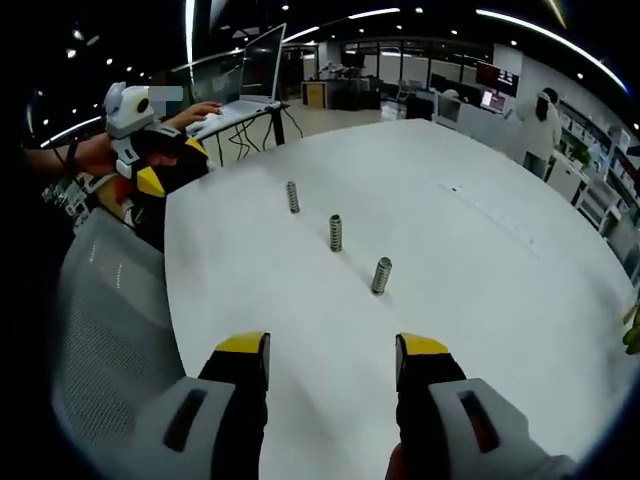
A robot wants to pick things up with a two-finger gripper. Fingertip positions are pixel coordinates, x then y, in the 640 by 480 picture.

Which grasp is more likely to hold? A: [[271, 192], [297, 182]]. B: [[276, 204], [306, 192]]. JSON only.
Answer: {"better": "B", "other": "misses"}

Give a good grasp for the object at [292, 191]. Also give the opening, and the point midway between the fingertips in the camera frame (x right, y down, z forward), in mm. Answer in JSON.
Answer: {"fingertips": [[278, 204], [307, 193]], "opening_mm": 54, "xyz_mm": [-59, -76, 344]}

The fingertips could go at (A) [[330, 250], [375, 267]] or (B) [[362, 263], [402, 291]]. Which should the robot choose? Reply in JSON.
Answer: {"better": "B", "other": "finger_hits_object"}

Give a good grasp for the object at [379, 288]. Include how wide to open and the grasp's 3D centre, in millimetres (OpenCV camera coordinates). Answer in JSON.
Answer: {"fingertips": [[364, 265], [399, 290]], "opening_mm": 52, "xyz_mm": [61, 38, 233]}

